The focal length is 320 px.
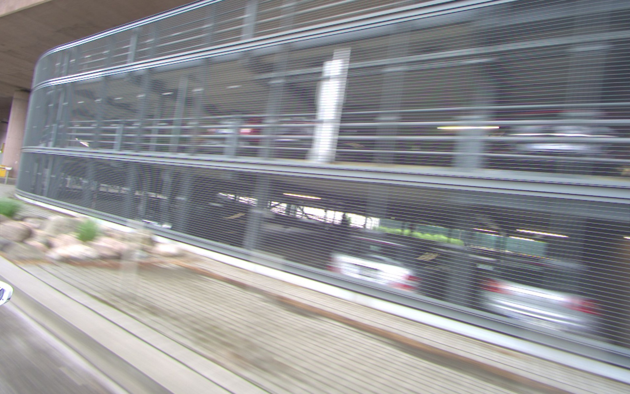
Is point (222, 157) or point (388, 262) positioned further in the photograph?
point (222, 157)

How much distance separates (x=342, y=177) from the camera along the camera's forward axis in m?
5.62

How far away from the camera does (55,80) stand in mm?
12473

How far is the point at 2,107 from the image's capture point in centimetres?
6559

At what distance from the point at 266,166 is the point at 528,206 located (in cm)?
453

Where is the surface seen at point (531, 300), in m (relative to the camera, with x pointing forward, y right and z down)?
(5.34, 3.55, 1.50)

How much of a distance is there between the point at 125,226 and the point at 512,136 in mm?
9416

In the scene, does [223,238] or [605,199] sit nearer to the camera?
[605,199]

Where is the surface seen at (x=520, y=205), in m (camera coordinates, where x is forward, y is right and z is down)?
(4.59, 2.90, -0.01)

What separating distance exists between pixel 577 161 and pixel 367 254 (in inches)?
121

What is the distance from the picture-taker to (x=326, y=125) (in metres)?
5.99

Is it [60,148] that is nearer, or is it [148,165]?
[148,165]

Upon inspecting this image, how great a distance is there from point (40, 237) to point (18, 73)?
3154 centimetres

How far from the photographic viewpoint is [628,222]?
3911 mm

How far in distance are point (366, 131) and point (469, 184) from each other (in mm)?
1840

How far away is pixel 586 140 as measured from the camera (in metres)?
4.12

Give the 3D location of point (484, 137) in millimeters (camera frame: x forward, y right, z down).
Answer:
(4803, 2493, -972)

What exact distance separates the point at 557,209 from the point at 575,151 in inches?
50.0

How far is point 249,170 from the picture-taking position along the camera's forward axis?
22.2 feet

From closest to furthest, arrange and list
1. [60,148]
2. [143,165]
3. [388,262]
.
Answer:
[388,262], [143,165], [60,148]

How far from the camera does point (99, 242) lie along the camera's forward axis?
19.0ft

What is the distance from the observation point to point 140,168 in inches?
421

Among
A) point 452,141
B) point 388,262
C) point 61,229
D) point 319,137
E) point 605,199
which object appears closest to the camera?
point 605,199
